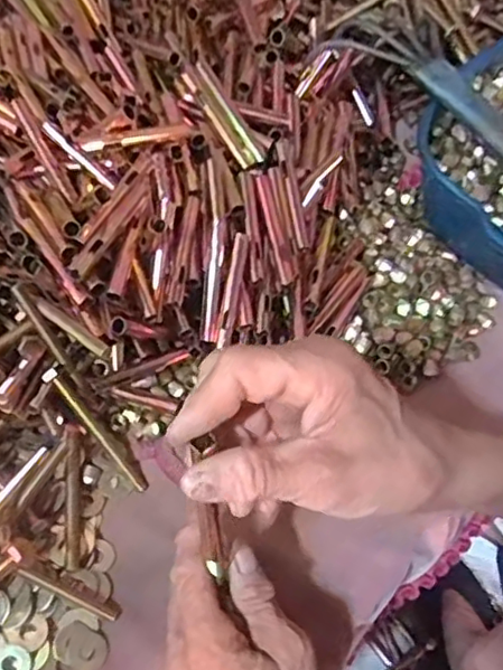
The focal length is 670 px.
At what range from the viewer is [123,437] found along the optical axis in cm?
47.6

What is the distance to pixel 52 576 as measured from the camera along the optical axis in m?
0.411

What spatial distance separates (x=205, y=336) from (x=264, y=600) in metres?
0.203

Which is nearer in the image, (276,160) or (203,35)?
(276,160)

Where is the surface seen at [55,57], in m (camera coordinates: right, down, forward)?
(-0.157, -0.214, 0.565)

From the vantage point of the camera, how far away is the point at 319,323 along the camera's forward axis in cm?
50.7

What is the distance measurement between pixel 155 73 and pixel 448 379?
0.345 meters

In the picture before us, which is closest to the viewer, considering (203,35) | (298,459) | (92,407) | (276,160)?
(298,459)

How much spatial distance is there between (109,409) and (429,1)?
489mm

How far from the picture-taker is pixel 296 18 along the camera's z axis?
681mm

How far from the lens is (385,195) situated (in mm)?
591

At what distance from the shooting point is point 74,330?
0.430 meters

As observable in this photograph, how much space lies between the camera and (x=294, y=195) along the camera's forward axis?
0.527 metres

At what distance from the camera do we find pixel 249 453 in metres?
0.290

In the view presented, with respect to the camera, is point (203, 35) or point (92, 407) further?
point (203, 35)

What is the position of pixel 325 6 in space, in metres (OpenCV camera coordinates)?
(0.066, -0.297, 0.682)

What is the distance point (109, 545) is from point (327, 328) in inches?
8.81

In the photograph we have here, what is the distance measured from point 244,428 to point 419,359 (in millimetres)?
234

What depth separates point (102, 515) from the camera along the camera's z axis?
444 mm

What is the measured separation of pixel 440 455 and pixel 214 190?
0.932ft

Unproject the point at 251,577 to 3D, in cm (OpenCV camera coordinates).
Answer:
(0.0, 14.0, 36.3)

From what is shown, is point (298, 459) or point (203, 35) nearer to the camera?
point (298, 459)

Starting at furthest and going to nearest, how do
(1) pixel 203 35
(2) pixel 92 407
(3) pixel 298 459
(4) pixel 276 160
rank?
(1) pixel 203 35 > (4) pixel 276 160 > (2) pixel 92 407 > (3) pixel 298 459
